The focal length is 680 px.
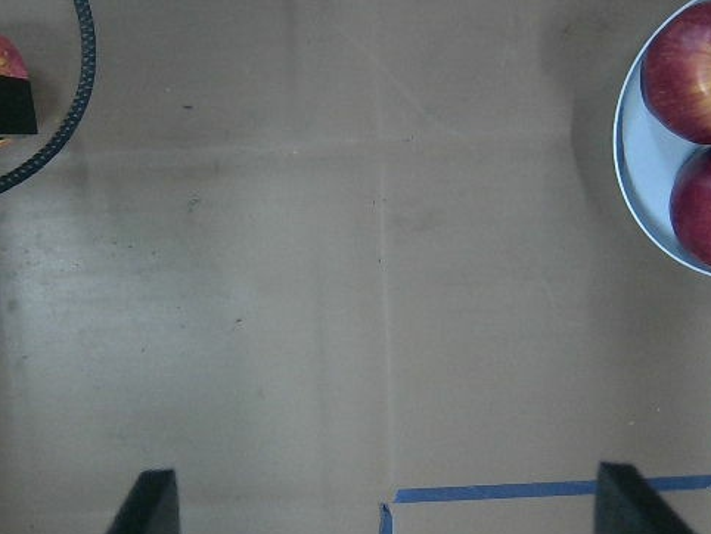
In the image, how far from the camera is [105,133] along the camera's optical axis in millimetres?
425

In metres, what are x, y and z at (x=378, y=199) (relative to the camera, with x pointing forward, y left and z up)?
(0.436, -0.015, 0.043)

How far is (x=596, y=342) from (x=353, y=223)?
7.05 inches

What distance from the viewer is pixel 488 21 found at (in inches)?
16.43

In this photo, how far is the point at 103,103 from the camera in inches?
16.59

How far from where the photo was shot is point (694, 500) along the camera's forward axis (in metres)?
0.479

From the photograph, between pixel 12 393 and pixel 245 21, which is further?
pixel 12 393

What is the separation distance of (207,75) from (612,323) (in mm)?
307

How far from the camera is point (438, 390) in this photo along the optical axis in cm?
46.0

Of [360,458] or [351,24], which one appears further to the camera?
[360,458]

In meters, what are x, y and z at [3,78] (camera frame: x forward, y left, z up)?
(0.357, 0.190, 0.101)

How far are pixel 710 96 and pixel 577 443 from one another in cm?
23.8

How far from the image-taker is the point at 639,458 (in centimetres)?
47.2

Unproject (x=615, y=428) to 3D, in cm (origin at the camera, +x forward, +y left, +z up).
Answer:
(46.8, -17.4, -10.8)

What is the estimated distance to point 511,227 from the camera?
44.1 cm

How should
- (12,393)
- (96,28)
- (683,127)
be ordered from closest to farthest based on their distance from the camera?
1. (683,127)
2. (96,28)
3. (12,393)

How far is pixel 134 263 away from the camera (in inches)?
17.33

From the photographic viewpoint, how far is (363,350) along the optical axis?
0.454 meters

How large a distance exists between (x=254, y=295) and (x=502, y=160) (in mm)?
182

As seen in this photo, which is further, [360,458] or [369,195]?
[360,458]

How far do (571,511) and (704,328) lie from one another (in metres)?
0.152

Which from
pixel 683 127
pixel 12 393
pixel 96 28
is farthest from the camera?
pixel 12 393

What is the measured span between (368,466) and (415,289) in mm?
126
